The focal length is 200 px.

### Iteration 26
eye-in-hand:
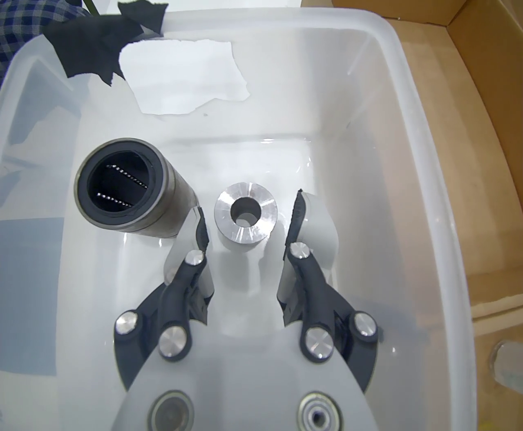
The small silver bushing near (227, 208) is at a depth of 0.119 metres.
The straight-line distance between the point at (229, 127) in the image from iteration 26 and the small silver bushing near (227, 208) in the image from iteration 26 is 0.086 metres.

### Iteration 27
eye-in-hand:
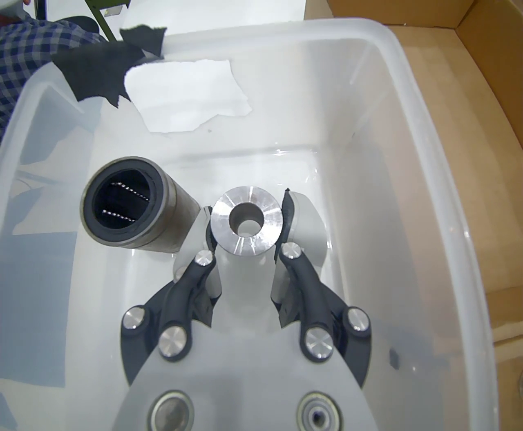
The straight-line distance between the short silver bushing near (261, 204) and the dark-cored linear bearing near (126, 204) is 0.092 metres.

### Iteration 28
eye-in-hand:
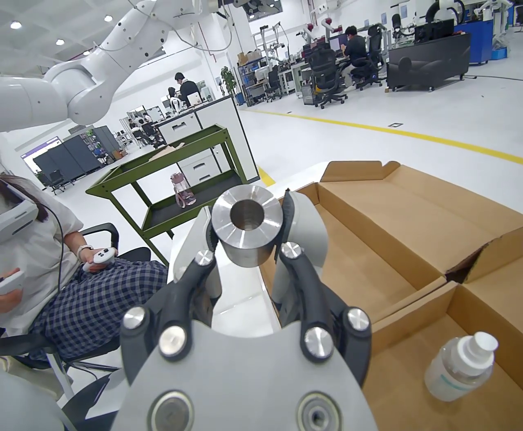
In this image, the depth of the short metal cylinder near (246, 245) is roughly 0.101 metres.
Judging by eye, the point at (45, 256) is 0.539 metres from the camera.
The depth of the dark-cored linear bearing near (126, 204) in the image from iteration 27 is 0.131 metres.
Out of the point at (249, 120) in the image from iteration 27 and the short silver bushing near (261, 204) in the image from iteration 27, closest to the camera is the short silver bushing near (261, 204) in the image from iteration 27.
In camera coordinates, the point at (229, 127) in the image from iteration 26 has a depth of 0.169 metres.
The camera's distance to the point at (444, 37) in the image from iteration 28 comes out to 2.359 metres.
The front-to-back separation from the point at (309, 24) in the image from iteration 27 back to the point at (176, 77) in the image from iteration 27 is 0.021 metres.
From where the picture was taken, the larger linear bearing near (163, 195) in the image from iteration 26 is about 0.101 metres away.
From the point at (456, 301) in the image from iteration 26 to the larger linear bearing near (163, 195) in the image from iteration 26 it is 0.132 metres.
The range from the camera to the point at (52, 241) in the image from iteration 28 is 0.570 metres.
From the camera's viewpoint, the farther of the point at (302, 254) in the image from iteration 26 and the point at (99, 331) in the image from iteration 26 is the point at (99, 331) in the image from iteration 26.
